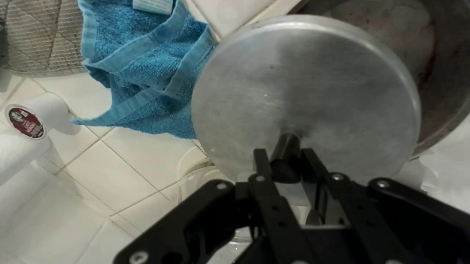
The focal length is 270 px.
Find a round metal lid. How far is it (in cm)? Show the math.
Pixel: (304, 88)
Edges: (192, 97), (420, 100)
Size in pixels = √((420 − 192)² + (100 − 97)²) = 228 px
Actual size ≈ 13.8 cm
Distance = focal length × actual size / size in pixels = 270 × 13.8 / 228 = 16.3 cm
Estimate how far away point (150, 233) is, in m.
0.092
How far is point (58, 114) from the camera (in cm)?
32.9
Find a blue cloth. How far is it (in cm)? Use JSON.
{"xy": [147, 73], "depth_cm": 23.2}
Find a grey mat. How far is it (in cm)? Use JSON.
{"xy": [44, 37], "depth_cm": 28.0}
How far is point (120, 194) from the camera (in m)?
0.424
